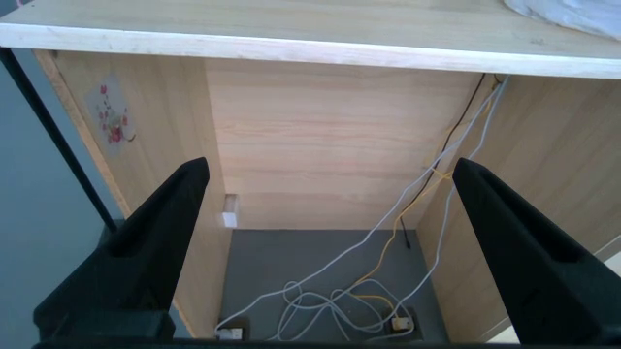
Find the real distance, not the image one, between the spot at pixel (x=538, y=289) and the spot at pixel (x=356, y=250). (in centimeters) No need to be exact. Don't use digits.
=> one hundred twelve centimetres
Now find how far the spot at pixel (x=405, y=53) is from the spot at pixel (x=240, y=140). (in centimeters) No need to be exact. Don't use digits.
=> seventy-one centimetres
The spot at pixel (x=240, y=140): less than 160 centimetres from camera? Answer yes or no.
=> yes
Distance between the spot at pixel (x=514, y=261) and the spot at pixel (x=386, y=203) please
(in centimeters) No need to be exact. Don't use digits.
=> one hundred seven centimetres
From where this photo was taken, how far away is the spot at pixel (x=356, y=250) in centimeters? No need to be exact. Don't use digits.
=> one hundred eighteen centimetres
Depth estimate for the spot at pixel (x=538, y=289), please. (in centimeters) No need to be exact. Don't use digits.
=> nine centimetres
